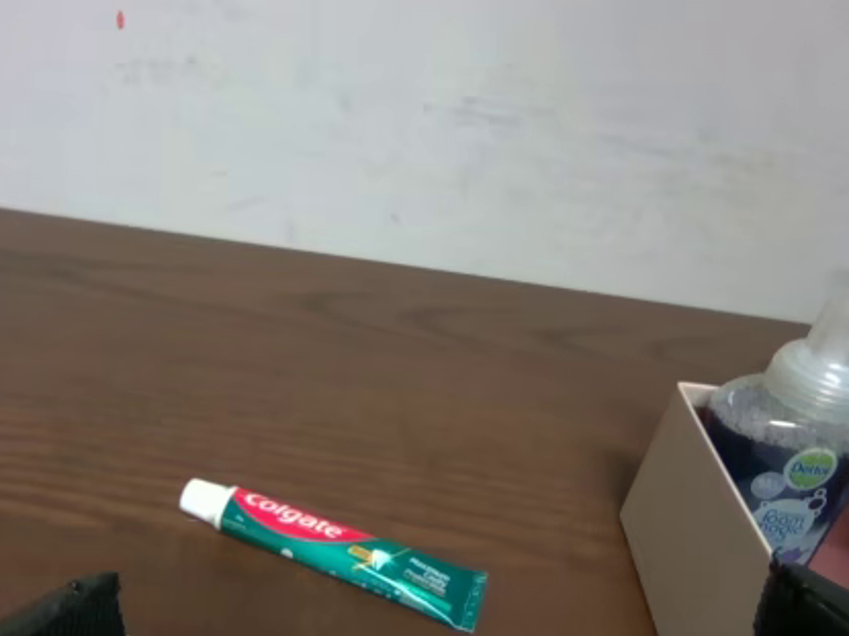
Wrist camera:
How far to the left or right of where the gripper is pointing is the toothpaste tube @ (363, 559)? Give it in inches. Roughly is fine. Reply in plain English. Roughly 1 in to the left.
Along the approach direction, how far is the toothpaste tube @ (363, 559) past the fingertips? Give it in inches. Roughly is fine. Reply in plain English. Looks like 6 in.
